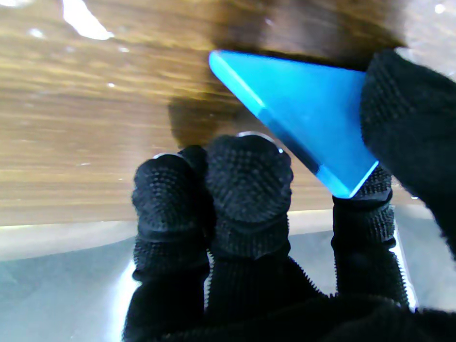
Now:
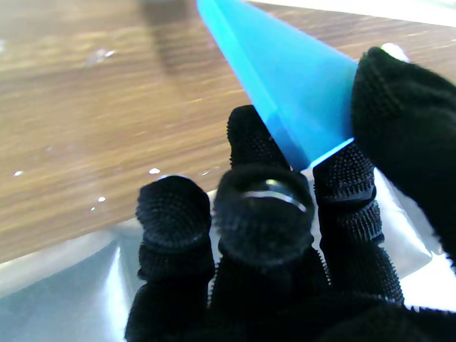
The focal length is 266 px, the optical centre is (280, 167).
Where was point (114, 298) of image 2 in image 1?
[122, 297]
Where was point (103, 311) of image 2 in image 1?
[110, 306]
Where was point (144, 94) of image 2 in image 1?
hidden
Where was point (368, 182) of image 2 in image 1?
on the gripper
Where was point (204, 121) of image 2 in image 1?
hidden
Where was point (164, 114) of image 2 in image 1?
hidden
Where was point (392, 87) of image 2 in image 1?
on the gripper
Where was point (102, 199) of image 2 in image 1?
hidden
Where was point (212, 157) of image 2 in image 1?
hidden
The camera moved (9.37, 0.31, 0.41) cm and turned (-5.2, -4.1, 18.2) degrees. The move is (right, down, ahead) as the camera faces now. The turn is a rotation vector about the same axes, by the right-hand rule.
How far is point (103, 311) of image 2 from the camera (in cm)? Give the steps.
Same point in image 1: (110, 306)
Lens distortion: small
With the camera's turn undone = (110, 306) rotated by (5.2, 4.1, -18.2) degrees = (186, 312)
Shift in x = 186 - 103 = 83 px
Pixels from centre = 186 - 280 = -94 px
Depth = (focal length * move right - pixels from centre * move ahead) / shift = (266 * 9.37 - (-94) * 0.41) / 83 = (2492.42 - (-38.54)) / 83 = 2530.96 / 83 = 30.5 cm
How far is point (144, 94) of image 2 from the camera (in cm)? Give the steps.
Same point in image 1: hidden, so can't triangulate
Depth by eye ~ 11.8 cm
